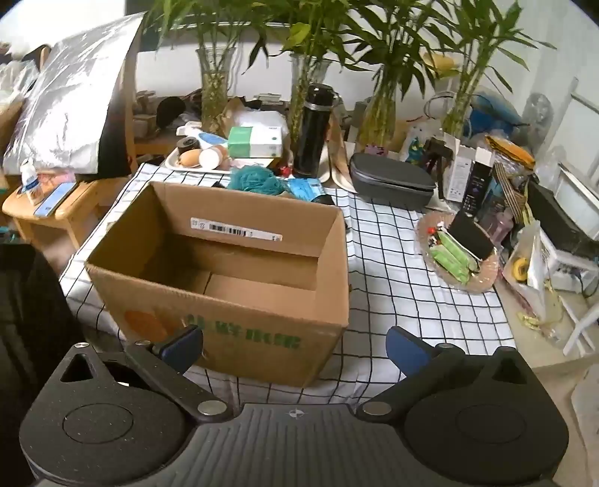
[request] What is the direct line distance between the blue packet near column 305, row 187 and the surface at column 418, row 190 in centimeters? No need to be exact.
[reply] 26 centimeters
[request] Tell me if the checked tablecloth near column 397, row 285 is farther away than the tissue box near column 255, row 142. (yes/no)
[reply] No
[request] Depth estimate for the black flask near column 313, row 131, please. Answer in centimeters. No need to be exact.
[reply] 59 centimeters
[request] Depth estimate for the blue packet near column 305, row 187, please. Answer in centimeters. No need to be exact.
[reply] 63 centimeters
[request] Please report the distance between the lens and the grey case near column 389, row 184. Answer in centimeters. No need to be exact.
[reply] 59 centimeters
[request] how far is it the black flask near column 313, row 131 to the tissue box near column 255, row 142
Answer in centimeters. No need to be exact.
[reply] 14 centimeters
